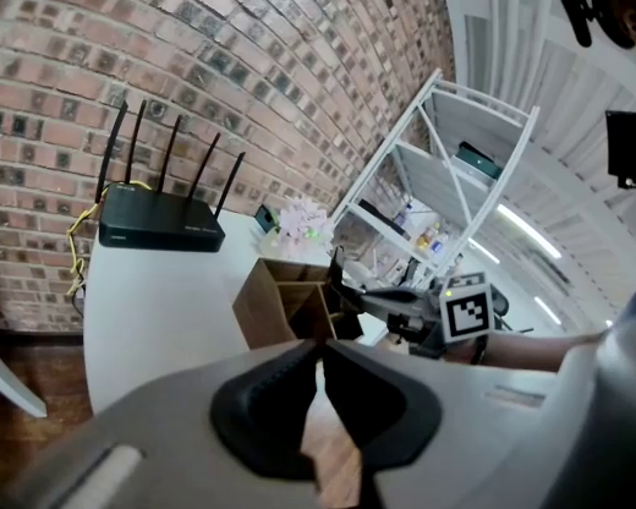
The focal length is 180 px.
Input: From where this photo was taken, how far away is point (391,207)? (in cm) A rough figure will do. Spell it out.
Output: one hundred fifty-four centimetres
Input: From where this photo was taken, how far away is point (181,316)? (in cm) A rough figure will do. Spell it out.
Output: twenty-two centimetres
Input: From where this photo was taken, how far away is point (229,206)? (in cm) A rough figure will do. Spell it out.
Output: fifty-nine centimetres
Input: From where this photo was taken, how far away is point (366,225)? (in cm) A rough figure will do. Spell it out.
Output: one hundred forty-two centimetres
Input: From where this photo was taken, how far away is point (144,306)? (in cm) A rough figure will do. Spell it out.
Output: nineteen centimetres
Input: From where this photo was taken, how far away is point (385,356)? (in cm) A rough figure will do. Spell it out.
Output: eight centimetres
Input: How far into the scene is point (285,122), counting from the camera? (in cm) A rough figure will do. Spell it out.
Output: fifty-two centimetres
